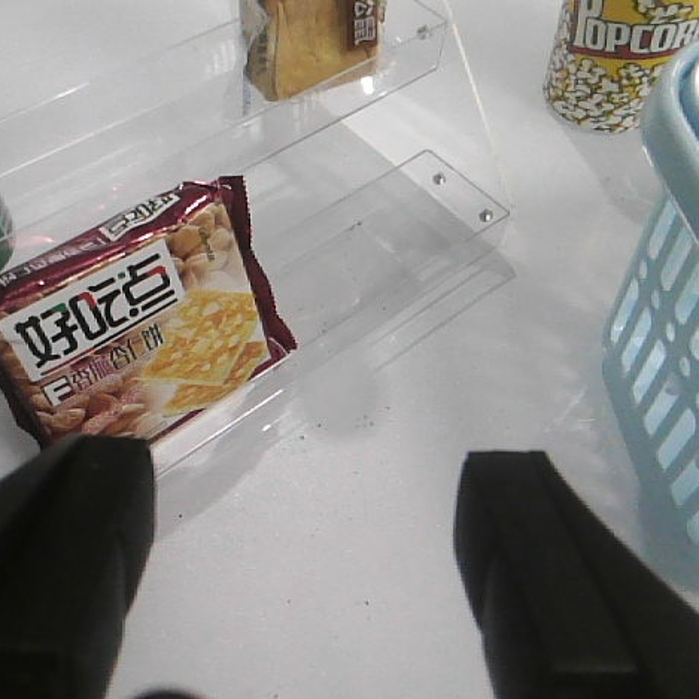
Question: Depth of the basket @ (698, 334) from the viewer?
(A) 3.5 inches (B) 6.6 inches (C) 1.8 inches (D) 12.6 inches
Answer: D

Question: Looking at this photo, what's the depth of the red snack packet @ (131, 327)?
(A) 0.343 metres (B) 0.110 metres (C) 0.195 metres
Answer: A

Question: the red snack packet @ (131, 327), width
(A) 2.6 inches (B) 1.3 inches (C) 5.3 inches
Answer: C

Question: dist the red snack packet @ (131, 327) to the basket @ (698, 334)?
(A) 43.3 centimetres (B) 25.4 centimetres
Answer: B

